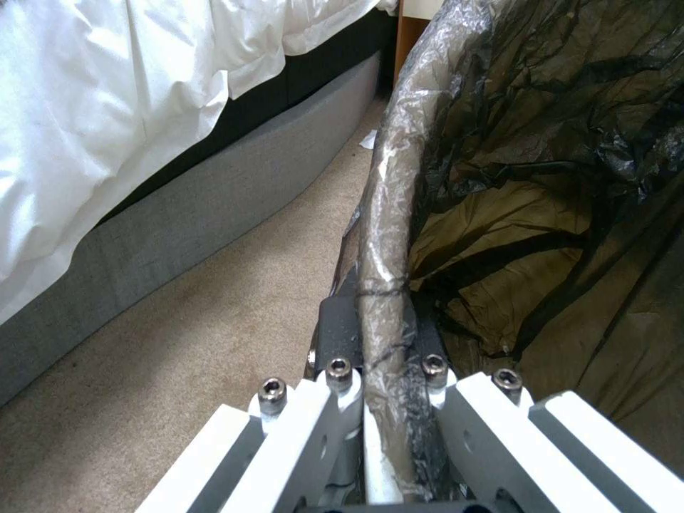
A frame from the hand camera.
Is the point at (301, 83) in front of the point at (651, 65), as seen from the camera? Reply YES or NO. NO
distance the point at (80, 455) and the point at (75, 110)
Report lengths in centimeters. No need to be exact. Around 36 centimeters
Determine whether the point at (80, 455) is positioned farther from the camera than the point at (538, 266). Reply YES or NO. YES
